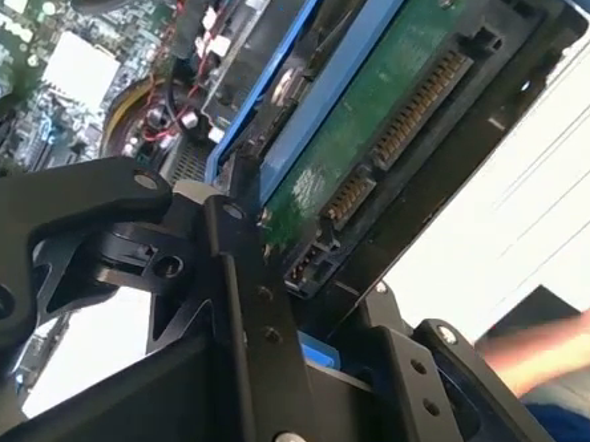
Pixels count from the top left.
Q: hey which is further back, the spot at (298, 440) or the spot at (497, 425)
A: spot at (497, 425)
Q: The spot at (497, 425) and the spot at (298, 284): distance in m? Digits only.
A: 0.048
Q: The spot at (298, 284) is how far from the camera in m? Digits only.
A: 0.118
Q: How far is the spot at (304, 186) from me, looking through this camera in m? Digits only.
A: 0.124
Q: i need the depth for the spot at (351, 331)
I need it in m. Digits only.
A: 0.118
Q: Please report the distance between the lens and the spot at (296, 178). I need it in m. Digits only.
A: 0.129
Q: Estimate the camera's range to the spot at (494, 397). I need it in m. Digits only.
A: 0.107
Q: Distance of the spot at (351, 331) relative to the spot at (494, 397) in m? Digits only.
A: 0.031
